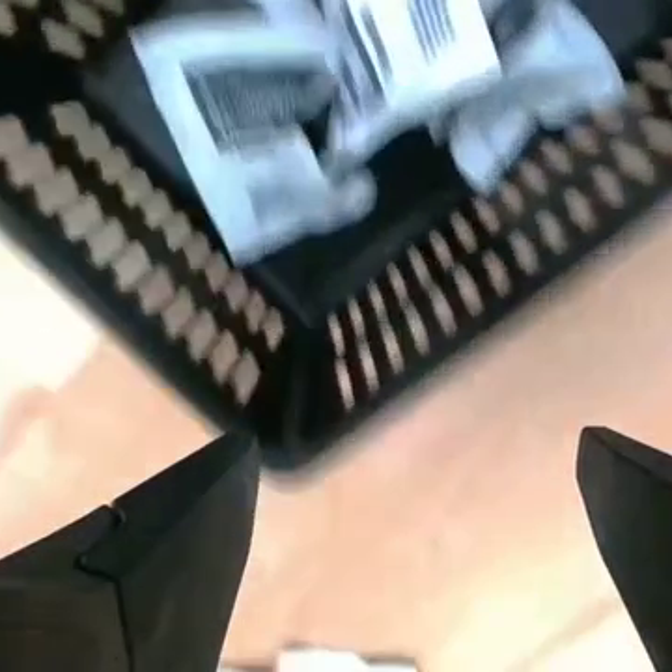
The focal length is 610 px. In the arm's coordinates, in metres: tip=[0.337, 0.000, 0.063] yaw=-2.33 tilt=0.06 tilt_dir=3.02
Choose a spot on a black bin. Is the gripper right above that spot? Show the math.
Black bin: at (316, 355)
Where the gripper would land: (406, 405)
Offset right in the image ≈ -0.019 m
Offset up in the image ≈ -0.002 m
Image right, in the arm's axes = (cos(yaw), sin(yaw)) = (cos(-2.33), sin(-2.33)) = (-0.688, -0.725)
Image up, in the arm's axes = (-sin(yaw), cos(yaw)) = (0.725, -0.688)
Move = offset right × image right + offset up × image up = -0.019 × (-0.688, -0.725) + (-0.002) × (0.725, -0.688) = (0.012, 0.015) m
Target = tip + move = (0.337, 0.000) + (0.012, 0.015) = (0.349, 0.015) m
Length of the move = √(0.012² + 0.015²) = 0.019 m
Lined up (within 0.02 m)? 0.019 < 0.02, so yes
